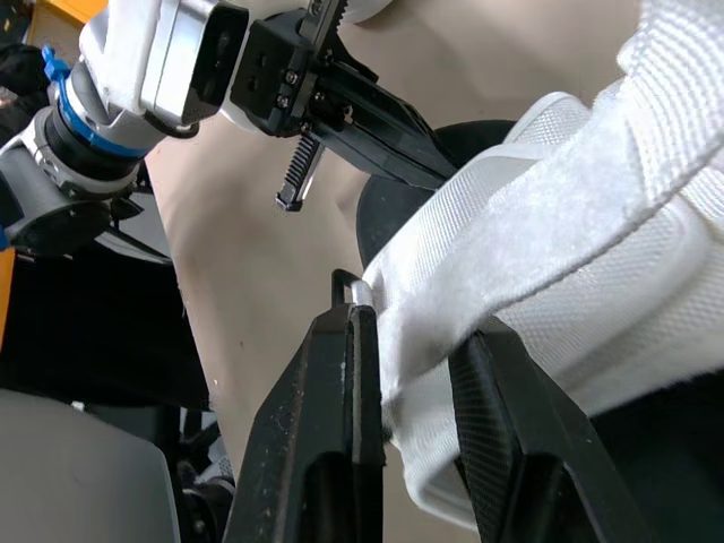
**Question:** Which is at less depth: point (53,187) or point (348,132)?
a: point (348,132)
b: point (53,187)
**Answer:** a: point (348,132)

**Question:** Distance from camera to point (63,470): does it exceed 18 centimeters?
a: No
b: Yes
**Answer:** b: Yes

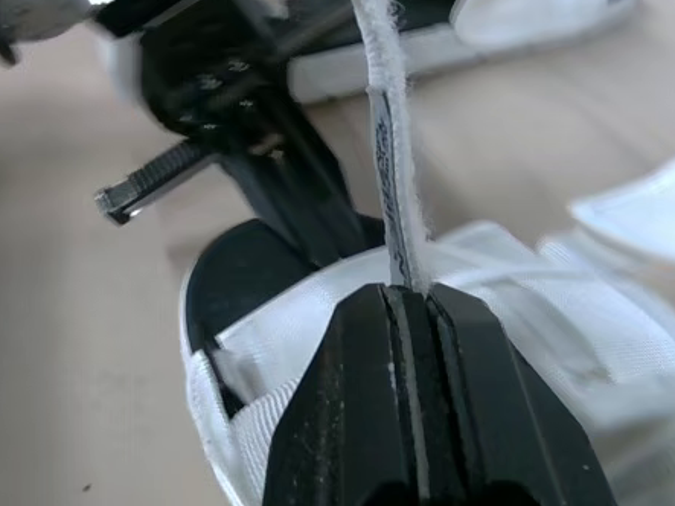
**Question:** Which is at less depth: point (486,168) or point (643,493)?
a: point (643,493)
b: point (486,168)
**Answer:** a: point (643,493)

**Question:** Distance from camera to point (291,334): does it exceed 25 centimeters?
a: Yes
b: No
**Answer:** b: No

